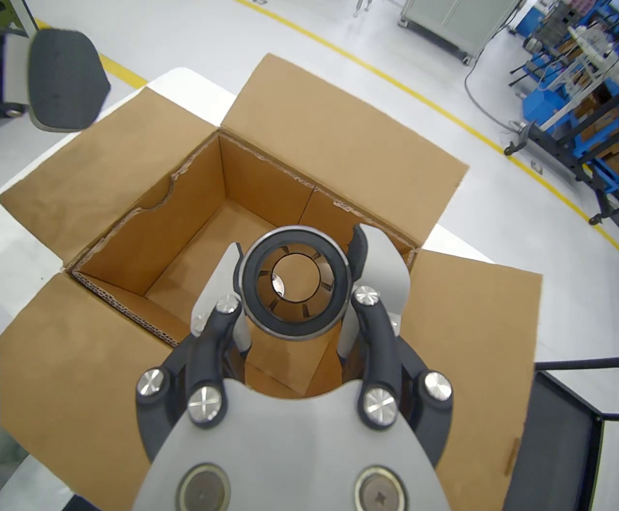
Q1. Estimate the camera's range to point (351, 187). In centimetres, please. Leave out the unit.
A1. 28.4

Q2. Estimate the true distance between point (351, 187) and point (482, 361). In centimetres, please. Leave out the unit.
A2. 22.1

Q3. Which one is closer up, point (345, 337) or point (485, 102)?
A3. point (345, 337)

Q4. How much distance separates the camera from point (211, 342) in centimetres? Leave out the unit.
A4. 7.6

